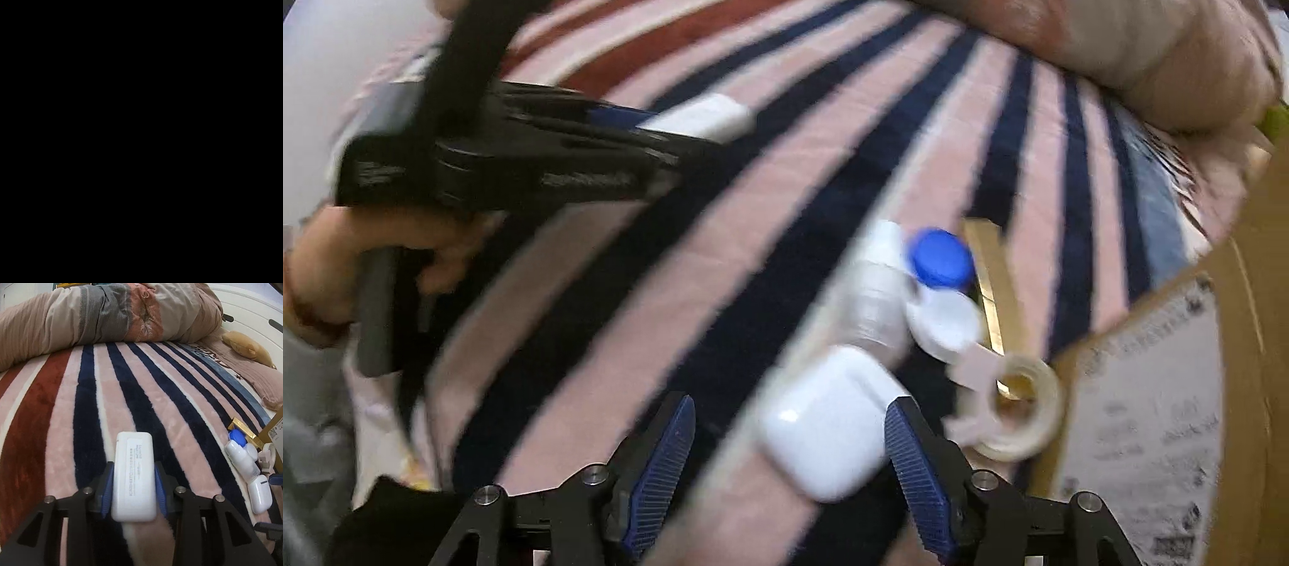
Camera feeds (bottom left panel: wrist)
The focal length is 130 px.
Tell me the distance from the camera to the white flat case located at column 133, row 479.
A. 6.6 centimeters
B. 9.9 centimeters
B
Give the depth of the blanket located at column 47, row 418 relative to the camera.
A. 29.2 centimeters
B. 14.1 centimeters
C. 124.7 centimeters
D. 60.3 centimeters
B
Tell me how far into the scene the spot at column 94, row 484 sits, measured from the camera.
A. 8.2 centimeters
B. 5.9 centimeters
A
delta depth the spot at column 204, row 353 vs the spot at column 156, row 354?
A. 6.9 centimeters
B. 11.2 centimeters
B
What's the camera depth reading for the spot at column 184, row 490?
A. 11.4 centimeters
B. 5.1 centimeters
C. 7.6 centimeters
C
